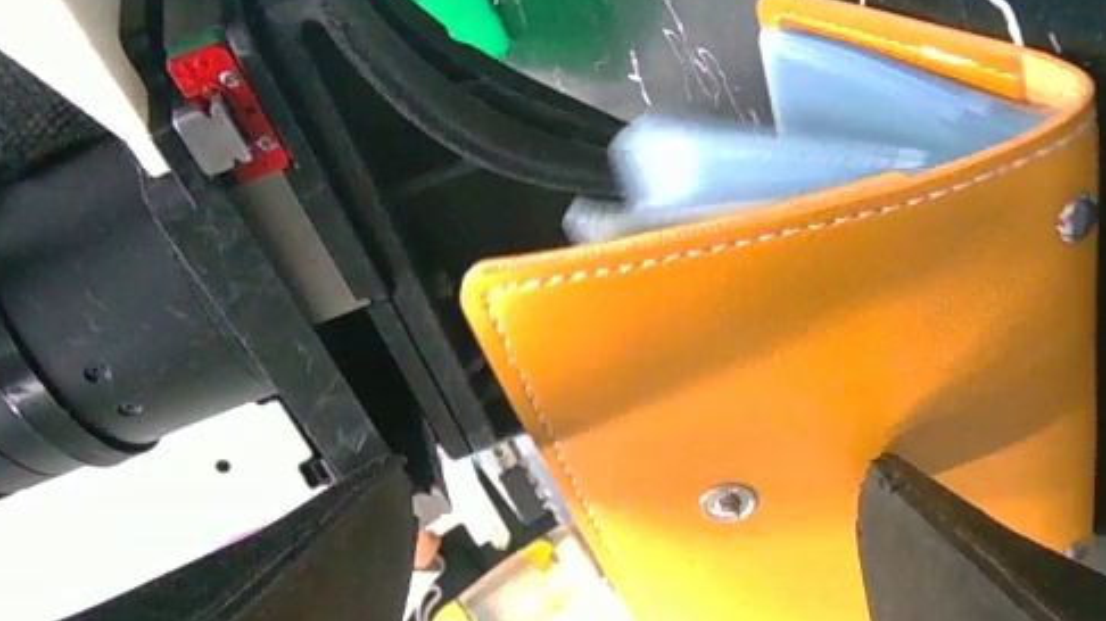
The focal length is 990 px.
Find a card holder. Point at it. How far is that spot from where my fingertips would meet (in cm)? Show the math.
Where the fingertips would meet: pixel (633, 469), depth ~ 14.9 cm
Card holder: pixel (795, 337), depth ~ 12.7 cm
Ahead = object depth - fingertip depth = 12.7 - 14.9 = -2.2 cm
Right of the fingertips ~ 2.1 cm
Down from the fingertips ~ -2.0 cm
Total distance = sqrt(ahead**2 + right**2 + down**2) = sqrt((-2.2)**2 + 2.1**2 + (-2.0)**2) = 3.6 cm
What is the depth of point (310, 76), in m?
0.135
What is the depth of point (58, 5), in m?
0.111
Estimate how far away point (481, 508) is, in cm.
159.3
